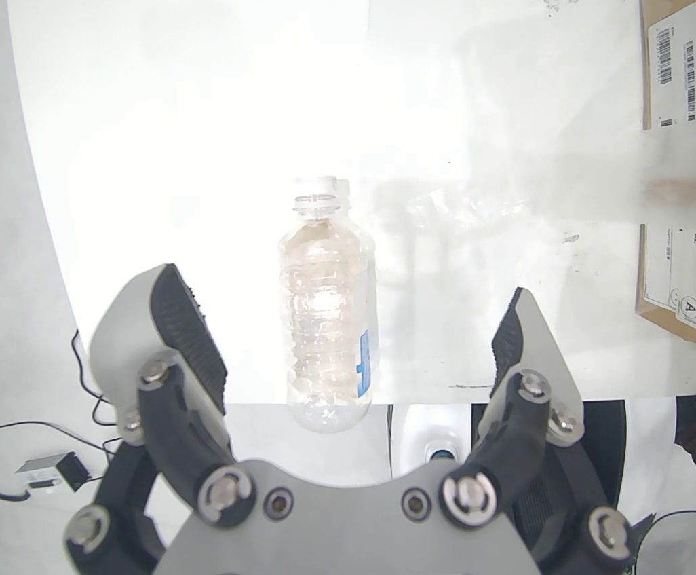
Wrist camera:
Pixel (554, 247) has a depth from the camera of 24.6 centimetres.
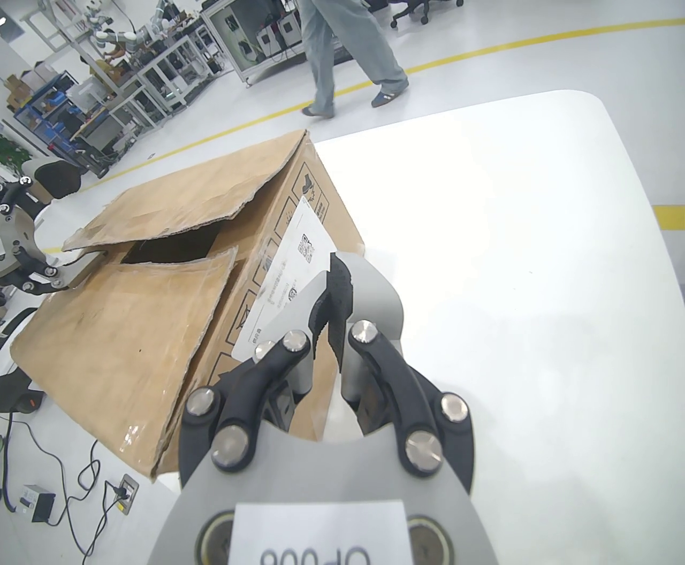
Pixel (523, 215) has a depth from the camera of 25.4 centimetres.
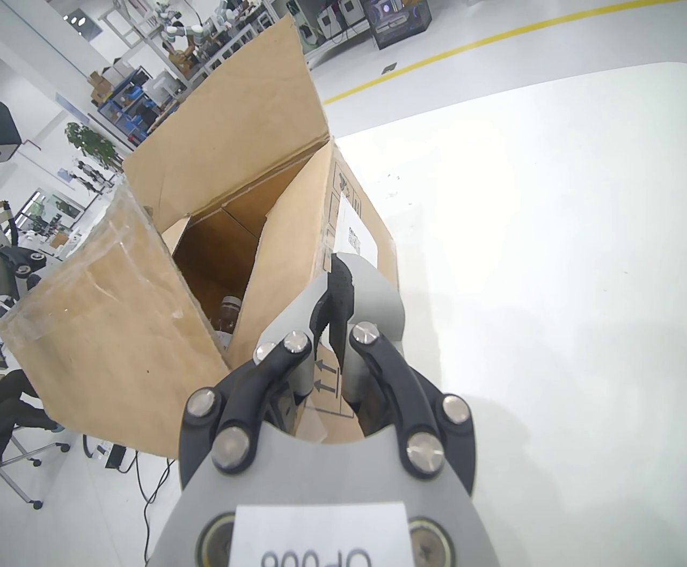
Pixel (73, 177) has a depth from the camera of 510.6 centimetres.
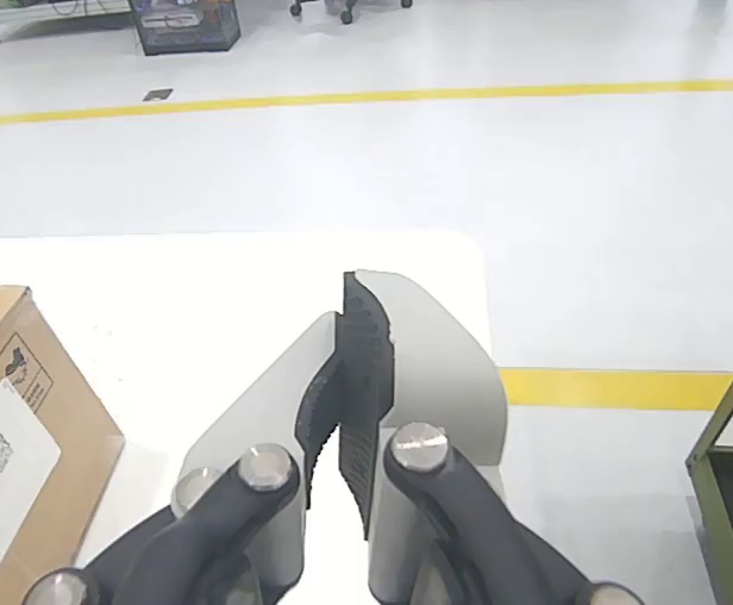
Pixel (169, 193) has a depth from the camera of 155.3 centimetres.
